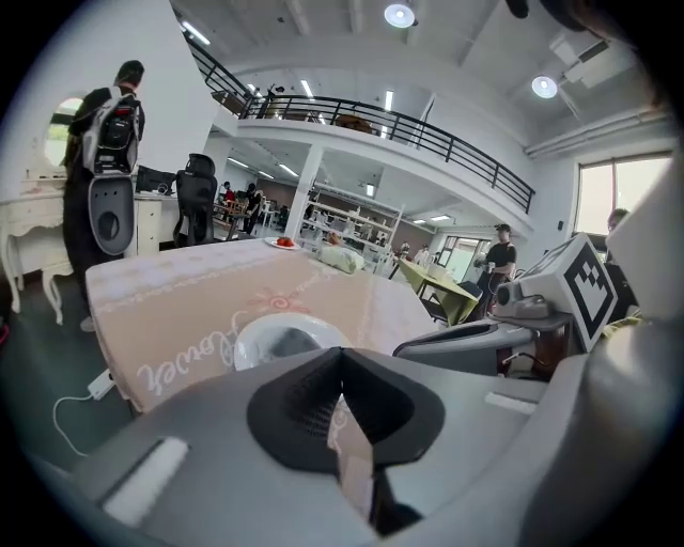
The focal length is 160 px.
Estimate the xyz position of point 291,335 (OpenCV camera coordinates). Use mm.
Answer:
(-63, 81, 186)

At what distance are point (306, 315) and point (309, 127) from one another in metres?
3.841

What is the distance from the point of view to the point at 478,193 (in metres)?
2.511

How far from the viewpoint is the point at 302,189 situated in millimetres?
3027

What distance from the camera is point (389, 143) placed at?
8.261 ft

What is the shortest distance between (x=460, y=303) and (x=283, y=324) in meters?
1.726

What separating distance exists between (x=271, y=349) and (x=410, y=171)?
3.457 metres

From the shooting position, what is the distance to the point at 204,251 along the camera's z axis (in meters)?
0.350

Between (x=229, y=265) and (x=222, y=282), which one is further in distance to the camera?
(x=229, y=265)

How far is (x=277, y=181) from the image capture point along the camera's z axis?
15.140 feet

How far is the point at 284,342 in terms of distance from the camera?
17.7cm

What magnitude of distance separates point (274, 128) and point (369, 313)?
4.316 m

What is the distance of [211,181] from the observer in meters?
0.877

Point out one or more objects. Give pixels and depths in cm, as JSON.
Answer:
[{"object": "plate", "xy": [251, 345], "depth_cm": 16.3}]

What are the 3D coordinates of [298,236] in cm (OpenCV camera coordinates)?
(-94.0, -73.0, 339.2)

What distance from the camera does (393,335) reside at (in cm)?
28.8

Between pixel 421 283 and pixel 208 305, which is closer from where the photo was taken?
pixel 208 305

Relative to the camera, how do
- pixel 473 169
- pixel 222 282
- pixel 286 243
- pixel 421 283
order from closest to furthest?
1. pixel 222 282
2. pixel 286 243
3. pixel 421 283
4. pixel 473 169
